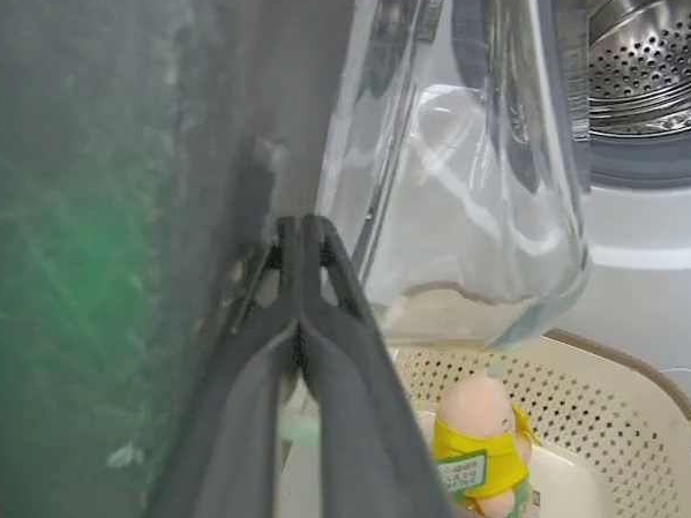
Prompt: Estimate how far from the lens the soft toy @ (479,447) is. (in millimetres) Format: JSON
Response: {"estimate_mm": 517}

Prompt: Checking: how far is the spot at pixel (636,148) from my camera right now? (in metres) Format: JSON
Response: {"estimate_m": 0.540}

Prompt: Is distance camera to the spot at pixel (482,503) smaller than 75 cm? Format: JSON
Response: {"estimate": true}

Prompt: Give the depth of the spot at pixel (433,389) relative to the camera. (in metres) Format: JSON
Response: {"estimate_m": 0.626}

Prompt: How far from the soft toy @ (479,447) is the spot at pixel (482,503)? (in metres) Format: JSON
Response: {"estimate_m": 0.055}

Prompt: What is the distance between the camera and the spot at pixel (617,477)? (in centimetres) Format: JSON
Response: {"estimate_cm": 63.9}

